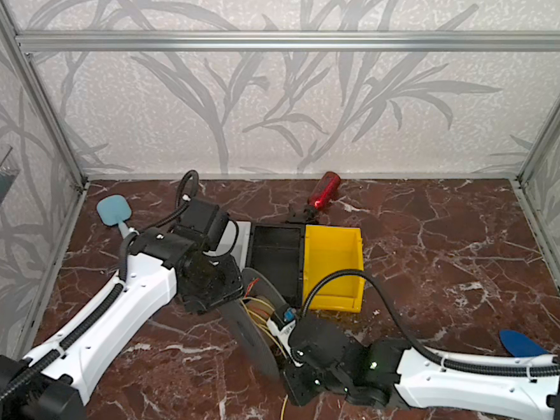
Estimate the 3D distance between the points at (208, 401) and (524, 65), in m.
0.97
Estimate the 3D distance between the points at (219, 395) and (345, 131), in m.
0.69
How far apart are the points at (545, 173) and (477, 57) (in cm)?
38.8
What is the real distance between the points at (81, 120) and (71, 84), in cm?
10.4
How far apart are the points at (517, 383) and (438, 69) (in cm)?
76.9
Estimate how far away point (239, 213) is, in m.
1.17
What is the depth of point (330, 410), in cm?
86.0
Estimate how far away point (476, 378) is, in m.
0.51
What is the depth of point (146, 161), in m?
1.25
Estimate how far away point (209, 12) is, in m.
0.94
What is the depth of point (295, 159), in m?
1.24
